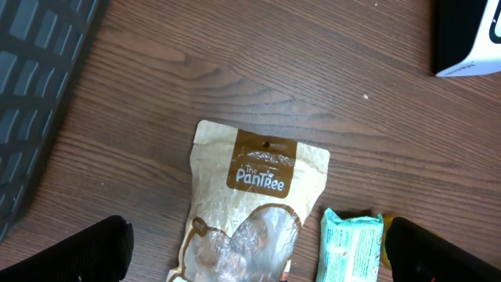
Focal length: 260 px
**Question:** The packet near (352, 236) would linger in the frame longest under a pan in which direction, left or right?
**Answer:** Right.

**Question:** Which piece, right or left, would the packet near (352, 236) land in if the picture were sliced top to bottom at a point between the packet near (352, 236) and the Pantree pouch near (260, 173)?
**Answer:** Right.

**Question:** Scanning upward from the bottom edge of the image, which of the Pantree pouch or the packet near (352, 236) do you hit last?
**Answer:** The Pantree pouch.

